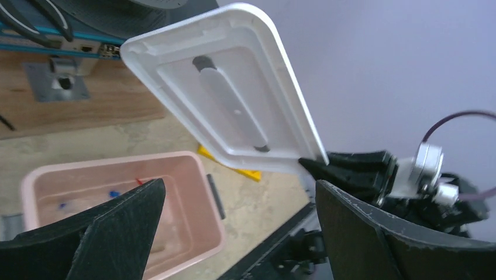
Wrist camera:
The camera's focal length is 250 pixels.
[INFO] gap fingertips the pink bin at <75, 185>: 42.0 cm.
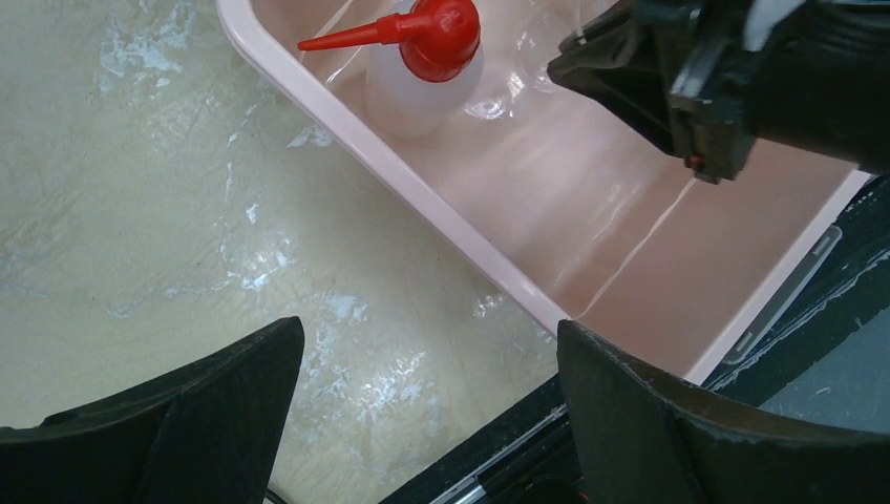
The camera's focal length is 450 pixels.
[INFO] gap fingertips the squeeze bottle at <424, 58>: 11.8 cm.
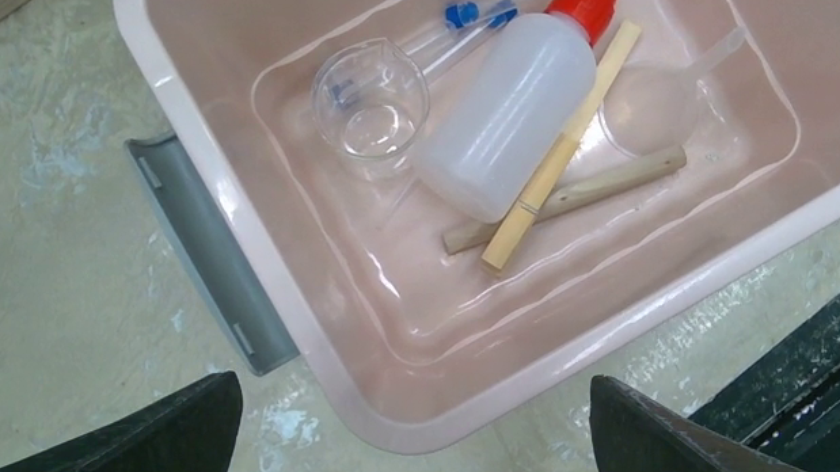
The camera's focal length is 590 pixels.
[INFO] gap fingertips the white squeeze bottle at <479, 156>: 18.1 cm.
